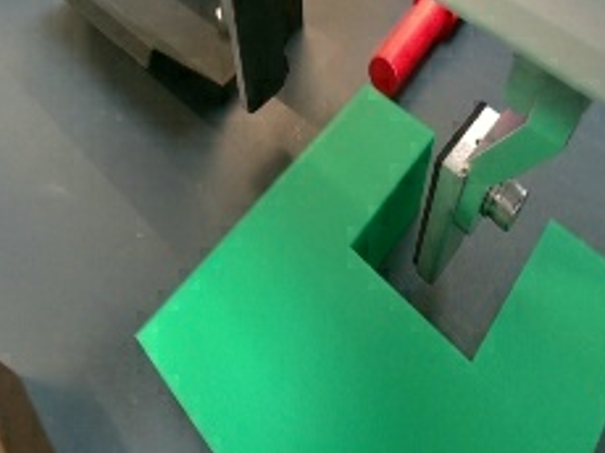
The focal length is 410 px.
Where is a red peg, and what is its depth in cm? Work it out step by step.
Pixel: (427, 25)
Edge pixels: (392, 34), (424, 57)
Size in pixels = sqrt((424 - 392)^2 + (57 - 34)^2) = 39 px
Physical size: about 1.7 cm
Depth = focal length * physical size / size in pixels = 410 * 1.7 / 39 = 17.9 cm
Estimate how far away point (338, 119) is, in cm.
14.2
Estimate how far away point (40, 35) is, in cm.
22.1
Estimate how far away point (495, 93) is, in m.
0.187
